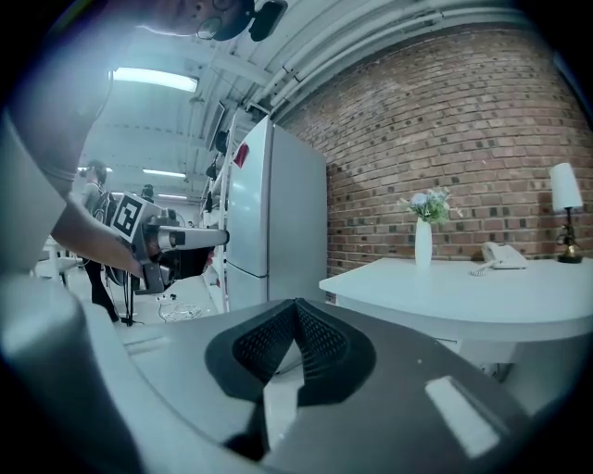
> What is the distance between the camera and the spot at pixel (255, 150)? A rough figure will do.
68 centimeters
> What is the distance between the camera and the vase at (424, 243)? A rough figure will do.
46 centimeters
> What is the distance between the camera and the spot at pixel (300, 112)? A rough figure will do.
134 centimeters
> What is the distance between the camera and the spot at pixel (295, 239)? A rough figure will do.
75 centimeters
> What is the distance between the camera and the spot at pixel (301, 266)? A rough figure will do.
79 centimeters
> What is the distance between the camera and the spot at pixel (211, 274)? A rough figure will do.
174 centimeters
